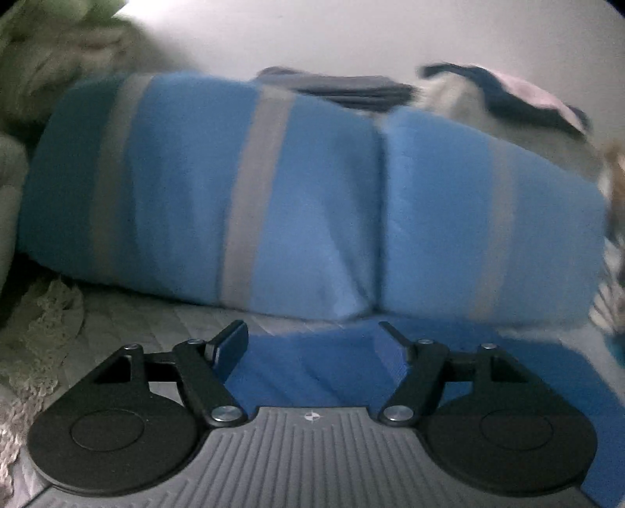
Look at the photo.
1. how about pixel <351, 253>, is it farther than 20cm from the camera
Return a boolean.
true
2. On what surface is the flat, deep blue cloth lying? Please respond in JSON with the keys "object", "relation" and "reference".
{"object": "deep blue cloth", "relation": "on", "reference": "pale quilted cover"}
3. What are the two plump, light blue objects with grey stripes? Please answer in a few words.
Cushions or pillows
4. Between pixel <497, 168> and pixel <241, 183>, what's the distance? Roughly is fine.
40cm
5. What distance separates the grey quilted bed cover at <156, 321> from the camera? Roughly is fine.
33cm
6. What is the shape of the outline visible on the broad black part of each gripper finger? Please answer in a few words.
Round, roughly circular
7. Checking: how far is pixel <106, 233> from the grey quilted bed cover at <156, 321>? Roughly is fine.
14cm
